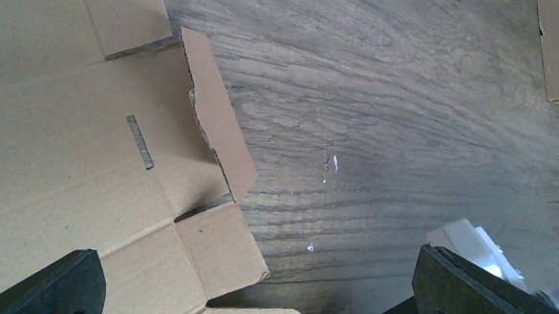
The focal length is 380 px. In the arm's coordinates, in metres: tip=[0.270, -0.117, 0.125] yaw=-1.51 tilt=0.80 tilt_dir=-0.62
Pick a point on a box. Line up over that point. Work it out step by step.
Box: at (79, 150)
Going straight down, the gripper lands at: (135, 232)
Error right in the image ≈ -0.030 m
Error up in the image ≈ 0.042 m
Image right, in the arm's axes = (cos(yaw), sin(yaw)) = (cos(-1.51), sin(-1.51)) = (0.061, -0.998)
Image up, in the arm's axes = (-sin(yaw), cos(yaw)) = (0.998, 0.061)
Move = error right · image right + error up · image up = -0.030 · (0.061, -0.998) + 0.042 · (0.998, 0.061) = (0.040, 0.033) m
Target = tip + move = (0.270, -0.117) + (0.040, 0.033) = (0.310, -0.084) m
Length of the move = √(0.040² + 0.033²) = 0.052 m
Already lined up (within 0.02 m)? 0.052 ≥ 0.02, so no
